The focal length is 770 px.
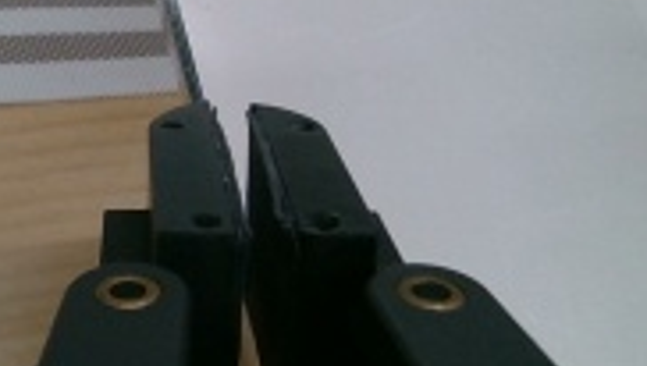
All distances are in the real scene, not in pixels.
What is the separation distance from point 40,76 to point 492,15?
12.0cm

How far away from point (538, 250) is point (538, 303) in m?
0.013

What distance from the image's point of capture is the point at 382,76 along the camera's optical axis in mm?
175

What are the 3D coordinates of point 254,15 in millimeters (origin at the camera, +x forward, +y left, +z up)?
(166, 15, 36)

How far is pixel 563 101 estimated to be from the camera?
0.192 meters

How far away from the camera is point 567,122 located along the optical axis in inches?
7.49

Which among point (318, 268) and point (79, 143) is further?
point (79, 143)

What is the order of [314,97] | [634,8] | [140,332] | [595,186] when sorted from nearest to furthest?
[140,332] → [314,97] → [595,186] → [634,8]

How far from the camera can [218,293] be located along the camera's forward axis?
0.078 m

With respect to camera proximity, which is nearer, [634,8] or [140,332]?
[140,332]

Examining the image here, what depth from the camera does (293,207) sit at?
8.3cm

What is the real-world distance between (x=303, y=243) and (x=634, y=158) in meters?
0.135

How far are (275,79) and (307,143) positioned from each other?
70 millimetres

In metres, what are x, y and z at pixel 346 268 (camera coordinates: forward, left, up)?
(0.080, -0.002, -0.008)

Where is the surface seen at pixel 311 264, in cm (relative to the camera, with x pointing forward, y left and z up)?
(7.9, 0.2, -0.8)

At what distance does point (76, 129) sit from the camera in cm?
20.3

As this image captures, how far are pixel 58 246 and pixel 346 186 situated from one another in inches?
4.49

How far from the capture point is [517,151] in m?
0.182

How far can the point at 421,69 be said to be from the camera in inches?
7.09

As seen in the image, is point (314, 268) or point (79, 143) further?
point (79, 143)

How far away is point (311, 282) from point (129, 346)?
22 millimetres

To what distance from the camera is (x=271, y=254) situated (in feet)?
0.281

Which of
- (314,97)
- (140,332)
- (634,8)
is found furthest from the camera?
(634,8)
